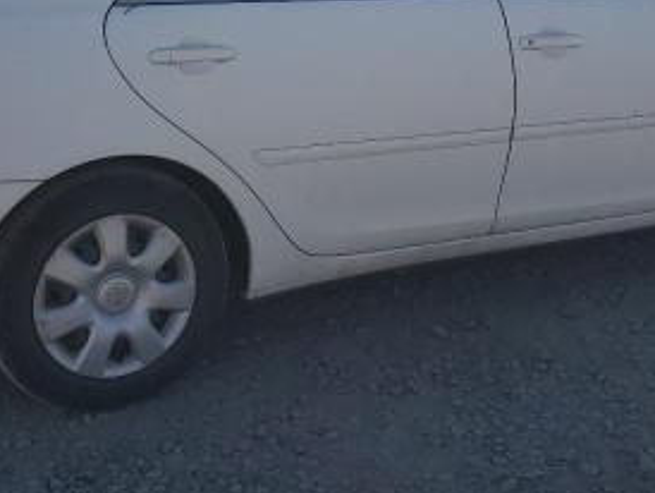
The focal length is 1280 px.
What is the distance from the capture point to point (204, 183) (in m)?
3.53

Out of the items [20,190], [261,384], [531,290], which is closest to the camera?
[20,190]

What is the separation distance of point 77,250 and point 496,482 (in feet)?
4.09

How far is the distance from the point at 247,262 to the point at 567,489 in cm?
107

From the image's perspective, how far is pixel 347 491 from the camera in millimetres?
3295

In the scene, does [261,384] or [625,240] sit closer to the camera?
[261,384]

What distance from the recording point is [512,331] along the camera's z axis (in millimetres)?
4205

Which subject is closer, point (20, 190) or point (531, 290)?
point (20, 190)

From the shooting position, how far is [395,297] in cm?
442

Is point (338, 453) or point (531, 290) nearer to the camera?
point (338, 453)

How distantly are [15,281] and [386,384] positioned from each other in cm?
116

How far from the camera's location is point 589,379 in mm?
3935

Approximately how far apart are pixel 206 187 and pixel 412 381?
34.1 inches

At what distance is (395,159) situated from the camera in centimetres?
375

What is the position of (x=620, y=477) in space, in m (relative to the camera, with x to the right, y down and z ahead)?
(0.75, 0.59, 3.43)

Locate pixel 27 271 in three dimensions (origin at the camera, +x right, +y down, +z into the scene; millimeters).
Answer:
(-782, 66, 3328)

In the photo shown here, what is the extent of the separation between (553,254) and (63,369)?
2.08 meters

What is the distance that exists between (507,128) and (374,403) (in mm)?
923

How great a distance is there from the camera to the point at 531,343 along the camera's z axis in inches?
163

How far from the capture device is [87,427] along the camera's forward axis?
352 centimetres

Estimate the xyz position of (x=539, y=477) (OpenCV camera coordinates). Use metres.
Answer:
(0.54, 0.59, 3.41)

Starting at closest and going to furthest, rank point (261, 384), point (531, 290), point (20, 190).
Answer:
point (20, 190)
point (261, 384)
point (531, 290)

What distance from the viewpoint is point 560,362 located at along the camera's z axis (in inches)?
158
